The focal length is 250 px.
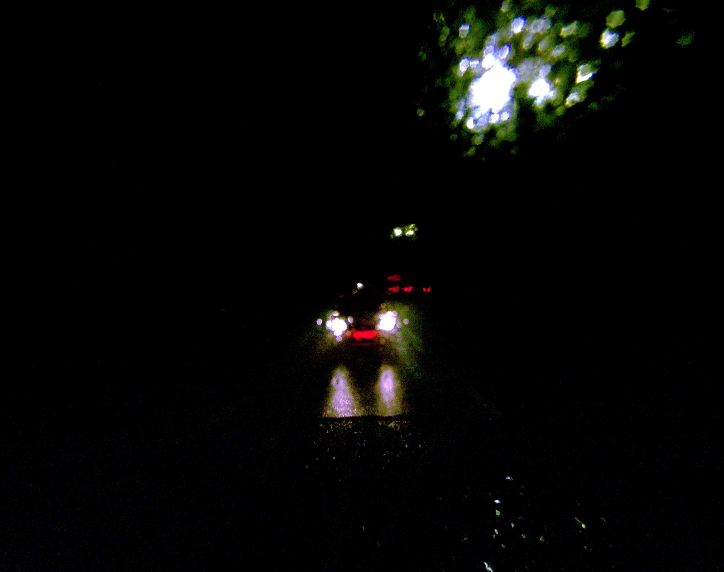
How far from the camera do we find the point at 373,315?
5953 mm

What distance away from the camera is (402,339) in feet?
26.0

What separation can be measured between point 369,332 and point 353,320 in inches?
24.6

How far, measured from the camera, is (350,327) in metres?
6.03

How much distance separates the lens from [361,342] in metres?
5.84

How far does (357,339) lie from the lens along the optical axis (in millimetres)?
5868

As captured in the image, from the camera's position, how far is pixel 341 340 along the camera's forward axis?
232 inches

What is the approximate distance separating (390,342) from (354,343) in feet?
2.91

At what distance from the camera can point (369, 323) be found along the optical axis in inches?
238

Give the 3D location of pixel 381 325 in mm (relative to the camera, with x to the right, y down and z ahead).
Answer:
(454, 894, 6187)

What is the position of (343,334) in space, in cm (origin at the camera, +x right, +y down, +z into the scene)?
(-47, 110, 612)

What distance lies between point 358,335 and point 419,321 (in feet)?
20.4

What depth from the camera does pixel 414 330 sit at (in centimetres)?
928

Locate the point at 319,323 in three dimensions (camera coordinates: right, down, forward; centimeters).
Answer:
(-211, 166, 1221)

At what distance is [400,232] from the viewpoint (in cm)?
4063

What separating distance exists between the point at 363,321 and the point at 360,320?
0.09m
